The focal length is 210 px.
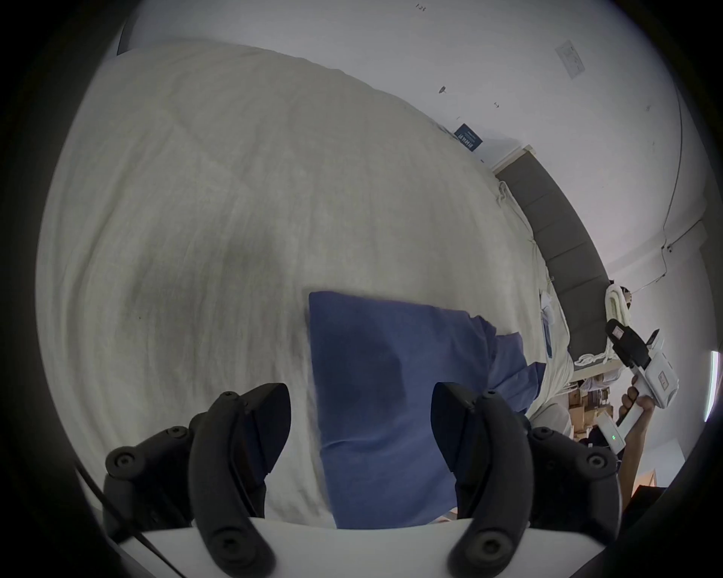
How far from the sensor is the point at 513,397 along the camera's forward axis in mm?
241

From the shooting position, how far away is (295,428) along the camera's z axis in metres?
0.12

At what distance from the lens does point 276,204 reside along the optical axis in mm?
174

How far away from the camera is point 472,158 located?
805mm

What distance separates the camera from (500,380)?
9.77 inches

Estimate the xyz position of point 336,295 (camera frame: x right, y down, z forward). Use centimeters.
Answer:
(-2.1, 0.4, 17.0)

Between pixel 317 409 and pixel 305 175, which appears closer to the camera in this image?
pixel 317 409

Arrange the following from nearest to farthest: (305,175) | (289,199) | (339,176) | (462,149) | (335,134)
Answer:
(289,199), (305,175), (339,176), (335,134), (462,149)

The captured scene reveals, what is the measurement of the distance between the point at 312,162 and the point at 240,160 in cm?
8.5

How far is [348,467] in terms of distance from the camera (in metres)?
0.13

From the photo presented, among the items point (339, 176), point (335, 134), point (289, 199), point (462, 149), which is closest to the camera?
point (289, 199)

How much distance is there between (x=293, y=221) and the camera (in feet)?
0.58

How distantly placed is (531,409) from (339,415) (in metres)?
0.48

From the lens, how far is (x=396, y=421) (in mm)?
152

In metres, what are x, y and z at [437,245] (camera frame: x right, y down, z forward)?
(0.109, -0.064, 0.295)

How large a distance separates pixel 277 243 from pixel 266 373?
10.1 cm

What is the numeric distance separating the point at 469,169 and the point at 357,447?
33.89 inches

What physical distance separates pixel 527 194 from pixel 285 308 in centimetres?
123.1

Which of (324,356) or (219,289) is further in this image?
(324,356)

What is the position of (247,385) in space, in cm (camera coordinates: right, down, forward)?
(-7.4, 6.2, 11.6)

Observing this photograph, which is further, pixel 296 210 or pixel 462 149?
pixel 462 149

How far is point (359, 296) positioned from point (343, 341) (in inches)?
1.78

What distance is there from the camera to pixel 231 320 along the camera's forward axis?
12.4 centimetres
